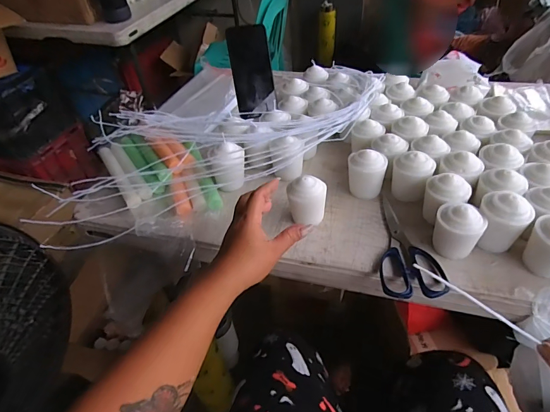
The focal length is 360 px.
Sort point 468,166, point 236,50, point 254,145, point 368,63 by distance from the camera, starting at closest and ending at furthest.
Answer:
point 468,166
point 254,145
point 236,50
point 368,63

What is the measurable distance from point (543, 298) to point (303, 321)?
0.726 m

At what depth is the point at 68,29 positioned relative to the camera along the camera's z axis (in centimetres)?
128.8

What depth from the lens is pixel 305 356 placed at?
0.609 meters

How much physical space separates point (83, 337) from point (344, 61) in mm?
2127

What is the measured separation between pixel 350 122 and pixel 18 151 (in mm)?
1541

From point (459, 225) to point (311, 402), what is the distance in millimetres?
321

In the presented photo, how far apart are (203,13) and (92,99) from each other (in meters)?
1.002

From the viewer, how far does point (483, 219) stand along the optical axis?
1.447 ft

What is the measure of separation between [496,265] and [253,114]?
1.567 ft

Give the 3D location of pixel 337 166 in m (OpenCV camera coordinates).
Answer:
(0.113, -0.071, 0.641)

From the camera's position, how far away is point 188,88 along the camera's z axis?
78.8cm

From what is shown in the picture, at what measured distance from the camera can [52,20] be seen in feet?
4.319

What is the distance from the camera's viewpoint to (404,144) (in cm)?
57.1

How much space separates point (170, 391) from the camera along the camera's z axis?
1.054ft

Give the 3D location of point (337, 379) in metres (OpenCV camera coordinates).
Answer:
(0.168, 0.464, 0.956)

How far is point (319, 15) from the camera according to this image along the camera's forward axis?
2.159 m

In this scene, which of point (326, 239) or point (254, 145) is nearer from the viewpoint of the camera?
point (326, 239)

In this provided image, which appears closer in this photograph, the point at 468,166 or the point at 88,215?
the point at 468,166

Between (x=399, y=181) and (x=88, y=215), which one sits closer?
(x=399, y=181)

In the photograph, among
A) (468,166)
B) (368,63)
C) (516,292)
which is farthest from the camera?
(368,63)

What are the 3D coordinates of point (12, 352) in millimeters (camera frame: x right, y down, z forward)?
(-376, 210, 512)

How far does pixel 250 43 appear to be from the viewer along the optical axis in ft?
2.171
